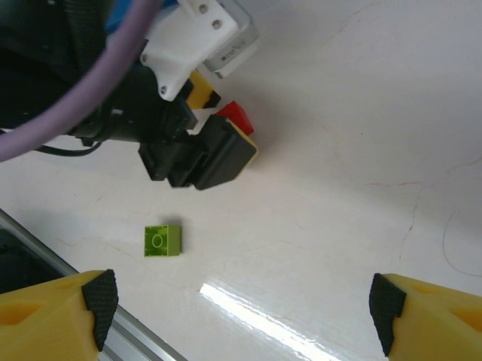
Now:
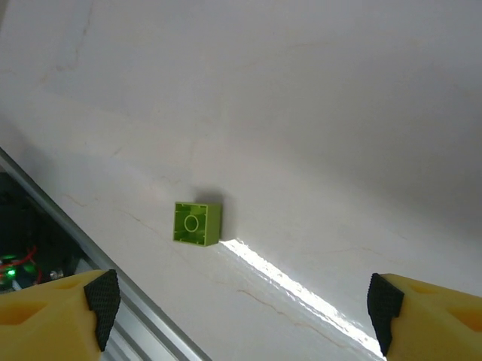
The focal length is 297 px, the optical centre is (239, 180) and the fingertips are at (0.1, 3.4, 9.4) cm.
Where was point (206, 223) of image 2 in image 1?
[167, 238]
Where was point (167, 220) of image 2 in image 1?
[140, 245]
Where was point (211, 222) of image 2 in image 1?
[171, 237]
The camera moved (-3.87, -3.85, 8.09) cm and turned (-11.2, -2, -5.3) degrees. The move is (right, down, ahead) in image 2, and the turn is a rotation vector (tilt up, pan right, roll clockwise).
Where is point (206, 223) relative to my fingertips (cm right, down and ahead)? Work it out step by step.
Match in image 1: (167, 238)
Lens distortion: small
With the camera's turn undone = (167, 238) rotated by (11.2, 2, 5.3) degrees = (177, 173)
Parallax in y = 173 − 223 = -50 px
Pixels from centre = 173 − 180 = -7 px
Depth = (focal length × move down − pixels from centre × move ahead) ÷ parallax = (297 × (-3.85) − (-7) × 8.09) ÷ (-50) = (-1143.45 − (-56.63)) ÷ (-50) = -1086.82 ÷ (-50) = 21.7 cm
Right of the camera = (x − centre x) × depth ÷ focal length = (206 − 239) × 21.7 ÷ 297 = -2.4 cm
Down from the camera = (y − centre y) × depth ÷ focal length = (223 − 180) × 21.7 ÷ 297 = 3.1 cm
Offset = (right, down, depth) − fingertips = (-2.4, 3.1, 21.7) − (0.1, 3.4, 9.4) = (-2.5, -0.3, 12.3) cm
Between the fingers? no
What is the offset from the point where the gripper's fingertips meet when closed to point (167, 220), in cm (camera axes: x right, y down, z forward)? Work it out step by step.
Match in image 1: (140, 245)
Lens distortion: small
With the camera's turn undone = (140, 245) rotated by (11.2, 2, 5.3) degrees = (151, 177)
Parallax in y = 177 − 220 = -43 px
Pixels from centre = 177 − 180 = -3 px
Depth = (focal length × move down − pixels from centre × move ahead) ÷ parallax = (297 × (-3.85) − (-3) × 8.09) ÷ (-43) = (-1143.45 − (-24.27)) ÷ (-43) = -1119.18 ÷ (-43) = 26.0 cm
Right of the camera = (x − centre x) × depth ÷ focal length = (167 − 239) × 26.0 ÷ 297 = -6.3 cm
Down from the camera = (y − centre y) × depth ÷ focal length = (220 − 180) × 26.0 ÷ 297 = 3.5 cm
Offset = (right, down, depth) − fingertips = (-6.3, 3.5, 26.0) − (0.1, 3.4, 9.4) = (-6.4, 0.1, 16.6) cm
Between the fingers? no
